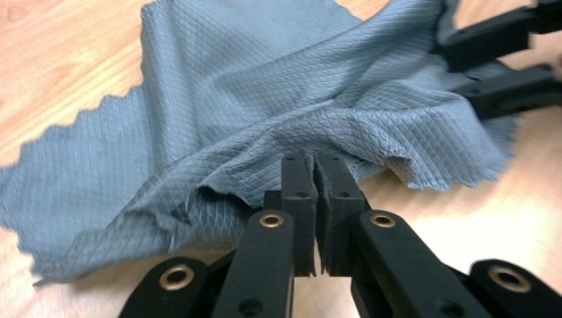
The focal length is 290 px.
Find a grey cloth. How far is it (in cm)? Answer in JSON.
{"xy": [280, 77], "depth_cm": 13.8}
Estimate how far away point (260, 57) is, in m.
0.160
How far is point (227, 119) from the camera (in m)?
0.134
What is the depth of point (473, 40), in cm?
15.4
